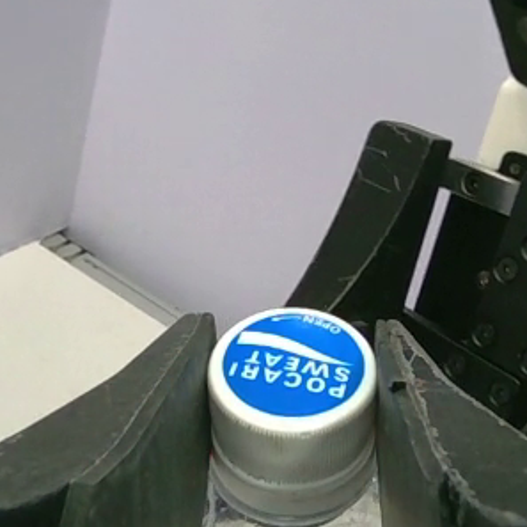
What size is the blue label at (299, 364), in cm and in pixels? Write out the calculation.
Real size ~ 2.4 cm
Opposite edges: (222, 364), (364, 364)
Size in pixels = 364 - 222 = 142 px
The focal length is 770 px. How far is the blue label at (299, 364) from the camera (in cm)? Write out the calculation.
Distance = focal length * real size / size in pixels = 770 * 2.4 / 142 = 13.0 cm
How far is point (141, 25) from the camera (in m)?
1.005
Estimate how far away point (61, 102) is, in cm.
102.4
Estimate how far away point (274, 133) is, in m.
0.974
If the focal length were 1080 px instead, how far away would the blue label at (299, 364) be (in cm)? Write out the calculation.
Distance = focal length * real size / size in pixels = 1080 * 2.4 / 142 = 18.3 cm
